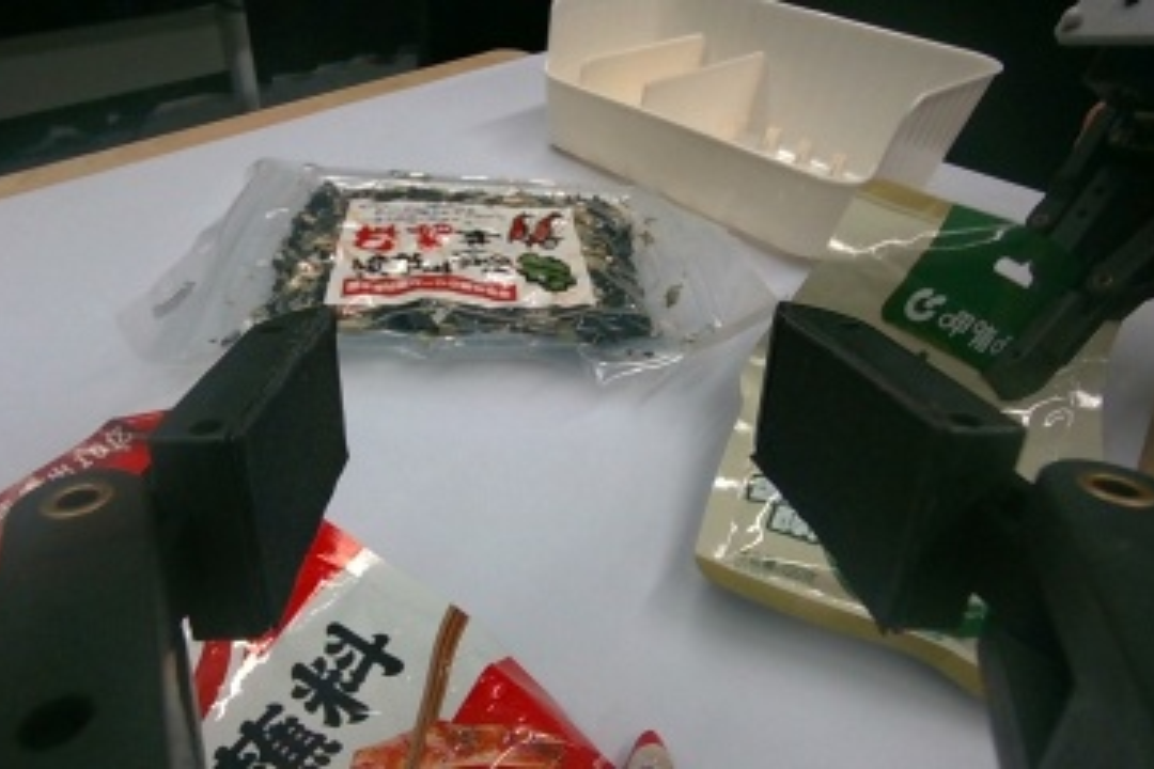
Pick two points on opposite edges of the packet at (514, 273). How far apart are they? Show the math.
True size ~ 27.2 cm
Edge pixels: (183, 259), (760, 284)
Apparent size = sqrt((760 - 183)**2 + (284 - 259)**2) = 578 px
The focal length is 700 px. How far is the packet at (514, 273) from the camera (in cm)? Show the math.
Depth = focal length * true size / apparent size = 700 * 27.2 / 578 = 32.9 cm
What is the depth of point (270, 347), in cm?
9.2
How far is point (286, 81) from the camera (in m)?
2.307
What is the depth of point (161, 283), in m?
0.312
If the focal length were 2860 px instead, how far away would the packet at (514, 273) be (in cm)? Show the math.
Depth = focal length * true size / apparent size = 2860 * 27.2 / 578 = 134.6 cm
